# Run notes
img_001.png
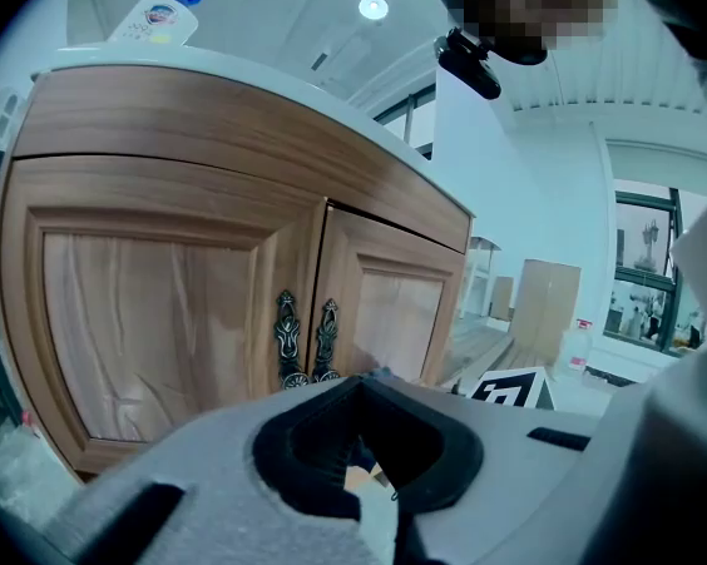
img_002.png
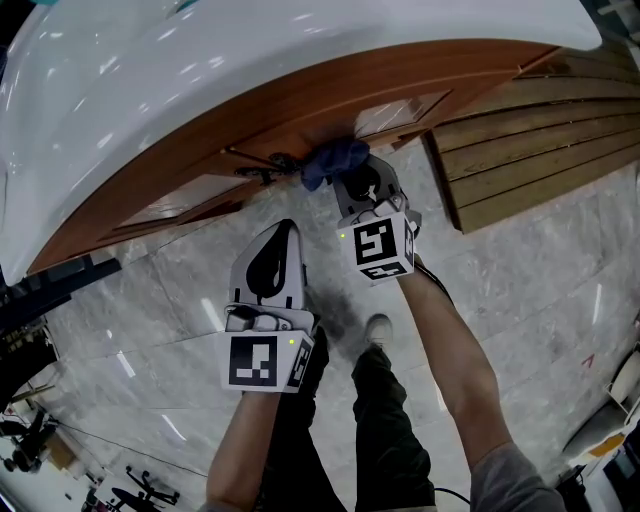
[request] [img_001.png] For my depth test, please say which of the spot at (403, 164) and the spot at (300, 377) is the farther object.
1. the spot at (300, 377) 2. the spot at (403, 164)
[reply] 2.
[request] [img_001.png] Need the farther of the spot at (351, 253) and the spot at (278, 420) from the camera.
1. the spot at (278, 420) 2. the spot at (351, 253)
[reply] 2.
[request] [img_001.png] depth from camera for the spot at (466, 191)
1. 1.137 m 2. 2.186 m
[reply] 2.
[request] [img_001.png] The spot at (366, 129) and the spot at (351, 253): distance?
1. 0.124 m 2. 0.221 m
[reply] 1.
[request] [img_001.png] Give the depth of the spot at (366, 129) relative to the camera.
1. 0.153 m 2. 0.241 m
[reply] 1.
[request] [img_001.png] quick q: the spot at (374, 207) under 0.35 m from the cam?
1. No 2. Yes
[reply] 2.
